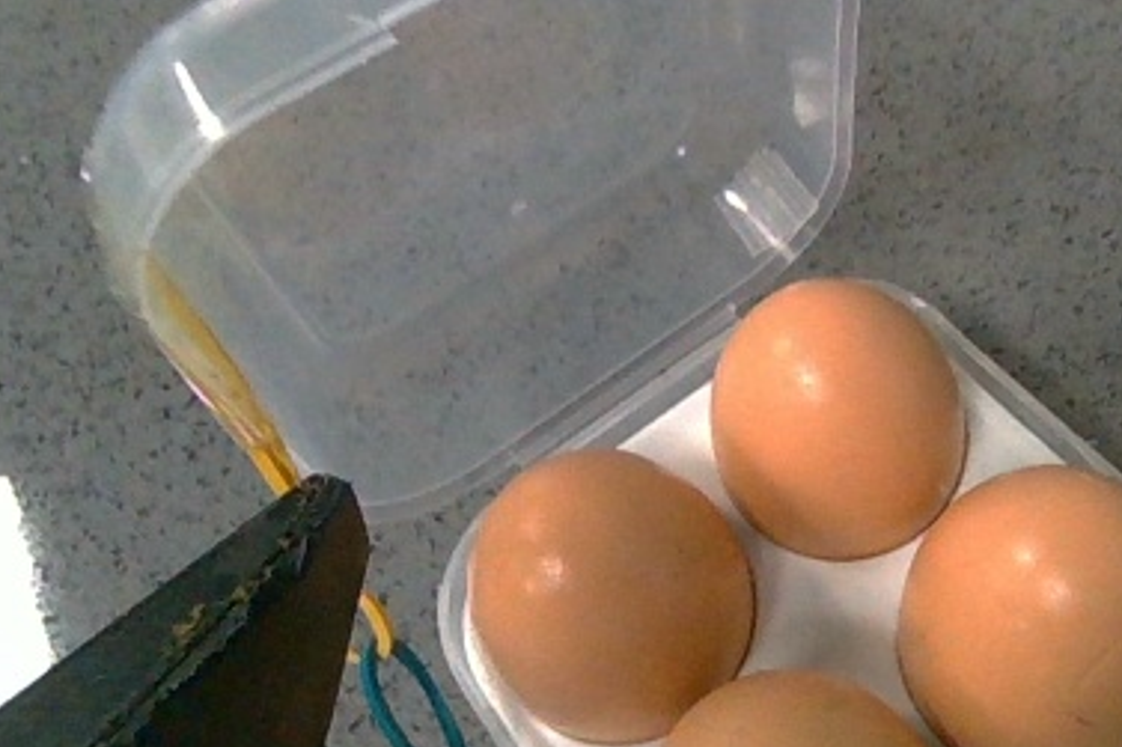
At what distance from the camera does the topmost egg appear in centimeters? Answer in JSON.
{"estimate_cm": 18.2}

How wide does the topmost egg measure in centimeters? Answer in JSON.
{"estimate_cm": 3.9}

